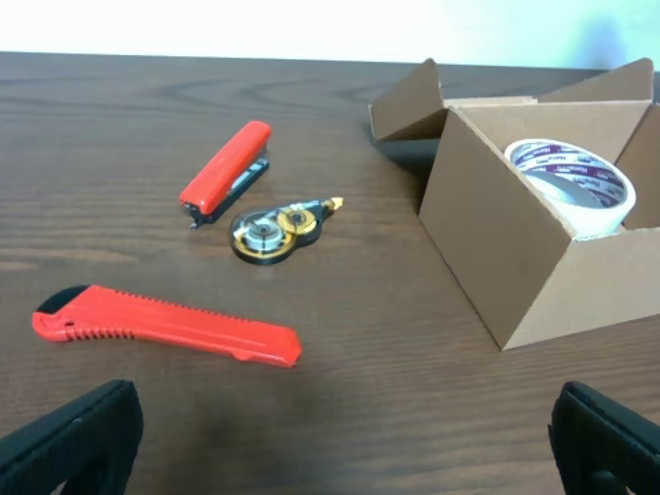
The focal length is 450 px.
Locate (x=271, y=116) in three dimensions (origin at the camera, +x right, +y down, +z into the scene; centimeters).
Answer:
(-6.1, -13.7, 46.7)

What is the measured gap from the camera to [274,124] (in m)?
0.454

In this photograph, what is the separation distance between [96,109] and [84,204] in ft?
0.497

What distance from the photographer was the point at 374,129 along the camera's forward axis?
426 millimetres

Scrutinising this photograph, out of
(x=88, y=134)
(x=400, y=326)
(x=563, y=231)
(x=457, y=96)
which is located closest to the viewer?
(x=563, y=231)

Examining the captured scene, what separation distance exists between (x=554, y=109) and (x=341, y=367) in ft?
0.814

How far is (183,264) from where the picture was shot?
1.001ft

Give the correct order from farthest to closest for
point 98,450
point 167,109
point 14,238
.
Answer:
1. point 167,109
2. point 14,238
3. point 98,450

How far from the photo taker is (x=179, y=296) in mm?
285

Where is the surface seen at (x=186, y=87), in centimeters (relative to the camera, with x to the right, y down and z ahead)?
(-15.8, -17.6, 49.4)

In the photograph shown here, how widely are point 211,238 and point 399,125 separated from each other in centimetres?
17.8

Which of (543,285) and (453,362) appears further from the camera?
(453,362)

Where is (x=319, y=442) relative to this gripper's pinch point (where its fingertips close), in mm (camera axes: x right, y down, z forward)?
(-7, 65, 132)

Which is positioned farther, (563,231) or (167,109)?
(167,109)

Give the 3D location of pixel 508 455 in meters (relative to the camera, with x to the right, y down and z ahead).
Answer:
(0.094, 0.110, 0.231)

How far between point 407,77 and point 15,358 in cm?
32.3

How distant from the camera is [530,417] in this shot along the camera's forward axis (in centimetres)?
24.7

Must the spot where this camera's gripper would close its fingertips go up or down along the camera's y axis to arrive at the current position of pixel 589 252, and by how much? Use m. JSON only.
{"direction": "up", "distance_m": 0.031}

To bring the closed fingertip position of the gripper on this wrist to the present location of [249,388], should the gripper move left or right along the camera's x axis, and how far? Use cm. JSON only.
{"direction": "left", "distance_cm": 4.6}

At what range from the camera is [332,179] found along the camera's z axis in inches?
15.57

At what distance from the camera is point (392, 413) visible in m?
0.242

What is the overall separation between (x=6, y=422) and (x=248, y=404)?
116 mm

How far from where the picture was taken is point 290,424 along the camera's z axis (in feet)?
0.763

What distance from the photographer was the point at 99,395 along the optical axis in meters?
0.085

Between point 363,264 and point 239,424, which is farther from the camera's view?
point 363,264

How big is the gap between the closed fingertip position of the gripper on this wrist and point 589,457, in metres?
0.049

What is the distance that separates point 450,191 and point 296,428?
0.609 ft
